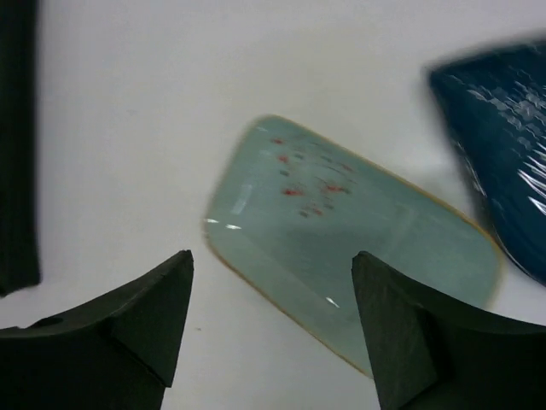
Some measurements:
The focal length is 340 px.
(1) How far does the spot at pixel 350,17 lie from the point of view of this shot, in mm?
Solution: Approximately 262 mm.
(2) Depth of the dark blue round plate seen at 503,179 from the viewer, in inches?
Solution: Approximately 7.8 in.
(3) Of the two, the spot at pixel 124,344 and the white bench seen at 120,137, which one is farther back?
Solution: The white bench seen at 120,137.
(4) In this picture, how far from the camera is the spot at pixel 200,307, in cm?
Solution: Approximately 33.5 cm.
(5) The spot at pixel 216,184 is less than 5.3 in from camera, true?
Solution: No.
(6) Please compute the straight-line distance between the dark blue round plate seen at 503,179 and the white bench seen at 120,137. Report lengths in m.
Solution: Approximately 0.362 m.
